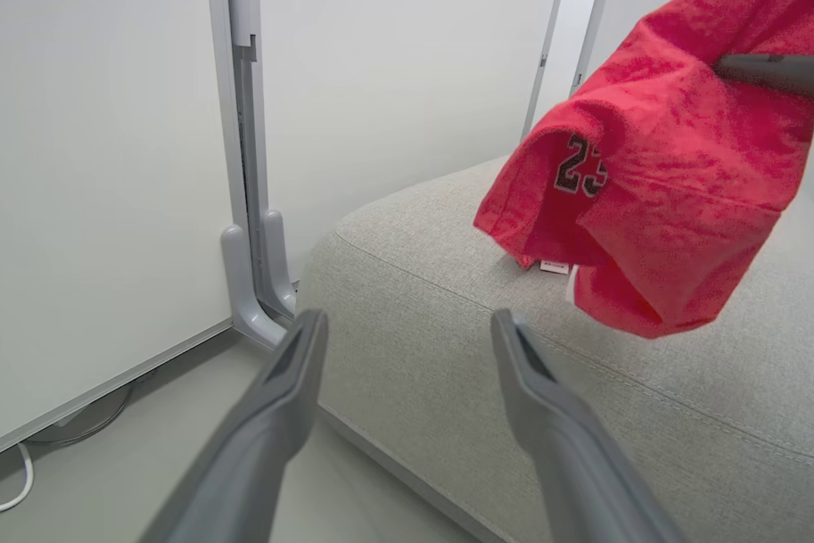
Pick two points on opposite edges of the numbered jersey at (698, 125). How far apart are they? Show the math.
Real span ≈ 10.2 cm
Endpoints: (603, 64), (797, 188)
Span in the image = sqrt((797 - 603)^2 + (188 - 64)^2) = 230 px
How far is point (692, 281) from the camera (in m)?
0.20
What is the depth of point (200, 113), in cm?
55.3
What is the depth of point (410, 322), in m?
0.41
